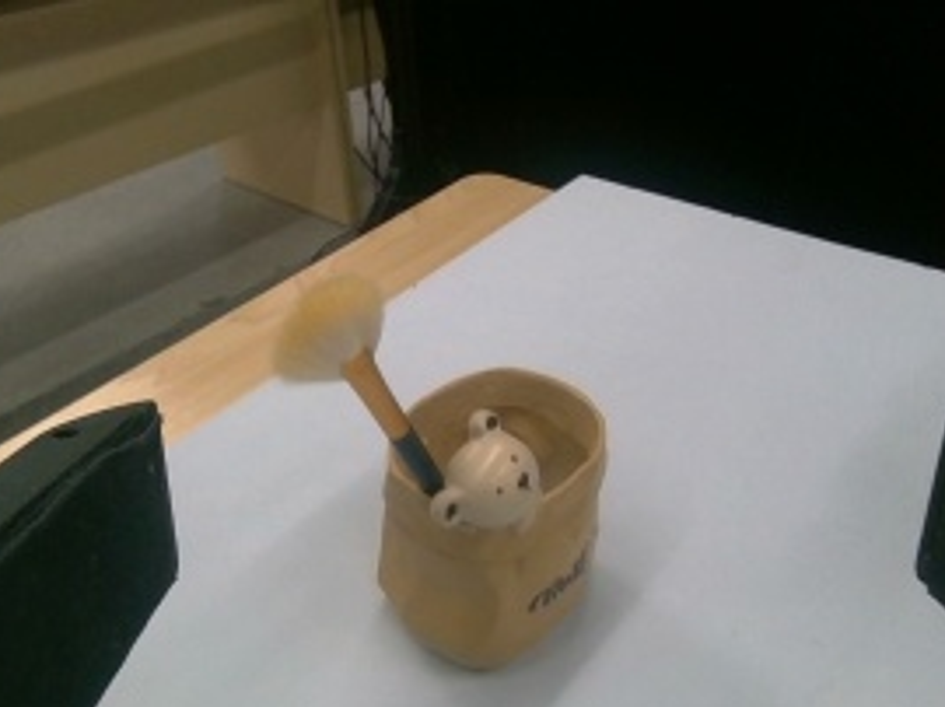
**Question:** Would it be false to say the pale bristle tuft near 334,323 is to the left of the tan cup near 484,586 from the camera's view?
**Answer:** no

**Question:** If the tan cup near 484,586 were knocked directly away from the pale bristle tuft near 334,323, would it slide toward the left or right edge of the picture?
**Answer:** right

